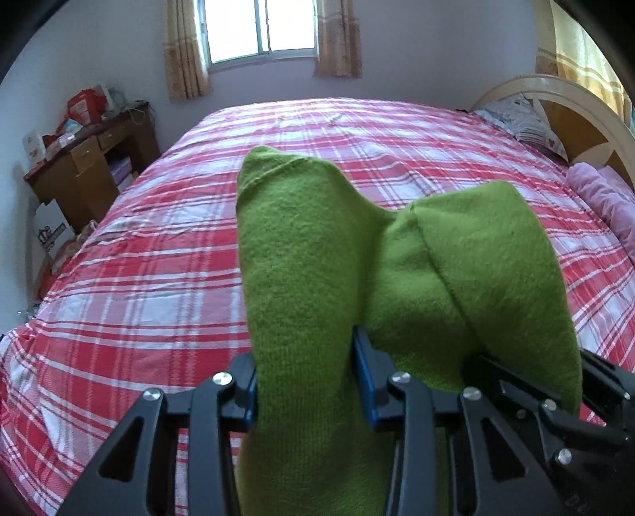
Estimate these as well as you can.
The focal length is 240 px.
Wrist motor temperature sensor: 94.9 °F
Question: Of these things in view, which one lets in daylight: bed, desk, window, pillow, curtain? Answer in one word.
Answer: Window

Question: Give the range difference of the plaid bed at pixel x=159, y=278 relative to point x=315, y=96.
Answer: -137.8 centimeters.

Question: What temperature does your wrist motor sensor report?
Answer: 94.9 °F

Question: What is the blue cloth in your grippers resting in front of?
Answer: The cloth is green, not blue; it's in front of a bed.

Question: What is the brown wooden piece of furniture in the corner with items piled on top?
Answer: A desk

